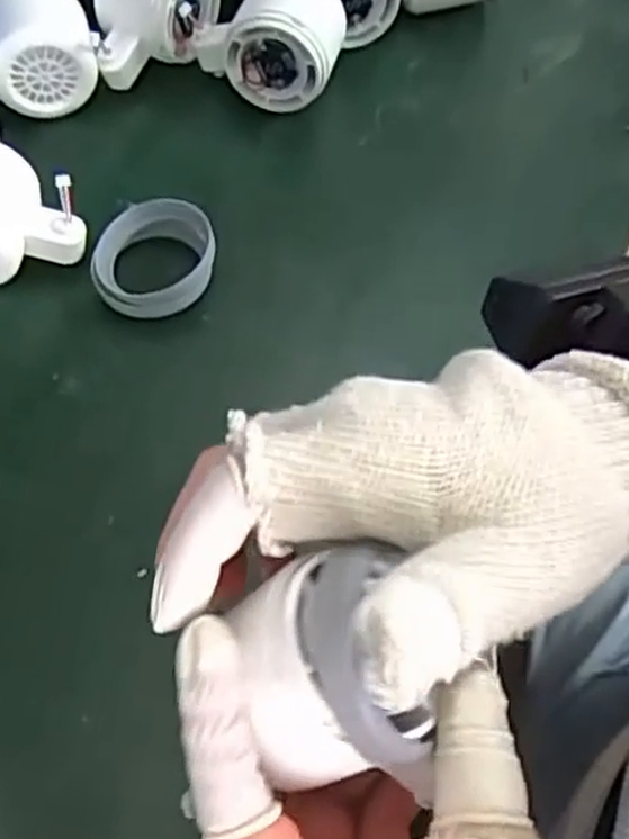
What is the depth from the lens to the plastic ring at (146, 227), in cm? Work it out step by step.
Opposite edges: (91, 257), (215, 256)
Real size parallel to the image plane: about 6.1 cm
Size in the image = sqrt((215 - 91)^2 + (257 - 256)^2) = 124 px
Focal length: about 880 px
Distance = focal length * real size / size in the image = 880 * 6.1 / 124 = 43.3 cm
